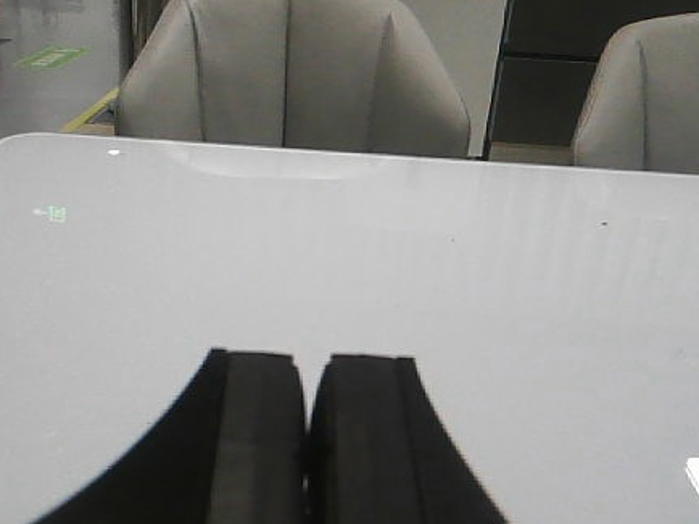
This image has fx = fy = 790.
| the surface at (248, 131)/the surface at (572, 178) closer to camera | the surface at (572, 178) |
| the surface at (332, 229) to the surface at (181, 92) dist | 47.2 centimeters |
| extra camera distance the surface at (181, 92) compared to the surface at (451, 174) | 19.1 centimeters |
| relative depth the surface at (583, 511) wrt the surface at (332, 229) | -31.0 centimeters |
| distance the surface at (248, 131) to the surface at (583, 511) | 84.9 centimeters |
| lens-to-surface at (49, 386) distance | 44.7 centimeters |
